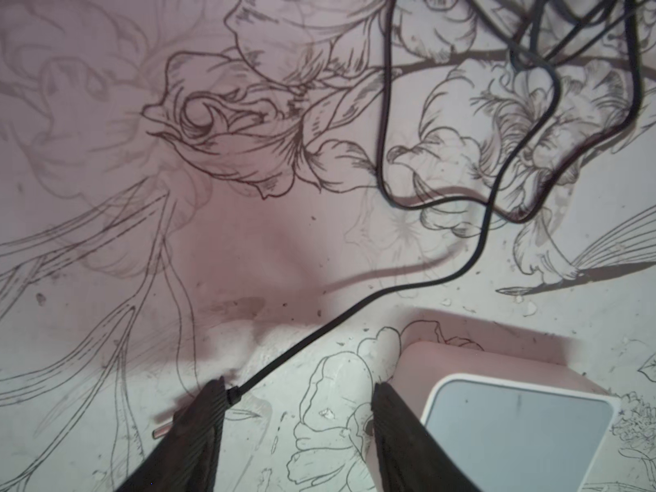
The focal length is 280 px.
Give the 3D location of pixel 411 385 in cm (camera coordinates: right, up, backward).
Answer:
(3.4, -5.4, -12.1)

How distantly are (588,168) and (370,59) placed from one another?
113mm

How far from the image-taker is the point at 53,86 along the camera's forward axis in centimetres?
7.2

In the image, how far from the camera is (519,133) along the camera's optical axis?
123 millimetres

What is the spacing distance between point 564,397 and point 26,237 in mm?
217

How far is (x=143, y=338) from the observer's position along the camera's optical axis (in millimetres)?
95

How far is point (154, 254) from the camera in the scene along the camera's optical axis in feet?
0.297

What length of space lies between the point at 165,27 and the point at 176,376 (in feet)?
0.370

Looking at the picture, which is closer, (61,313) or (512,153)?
(61,313)

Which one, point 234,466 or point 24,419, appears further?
point 234,466

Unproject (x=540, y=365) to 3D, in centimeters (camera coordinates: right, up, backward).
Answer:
(10.4, -5.6, -15.2)

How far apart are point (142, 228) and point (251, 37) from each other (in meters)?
0.069

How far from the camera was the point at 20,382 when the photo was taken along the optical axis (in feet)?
0.282

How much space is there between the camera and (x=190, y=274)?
96mm

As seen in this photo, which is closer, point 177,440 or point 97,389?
point 177,440

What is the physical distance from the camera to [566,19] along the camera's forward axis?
118 millimetres

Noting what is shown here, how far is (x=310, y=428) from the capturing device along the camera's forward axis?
0.125 m

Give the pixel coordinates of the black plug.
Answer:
[162, 429]
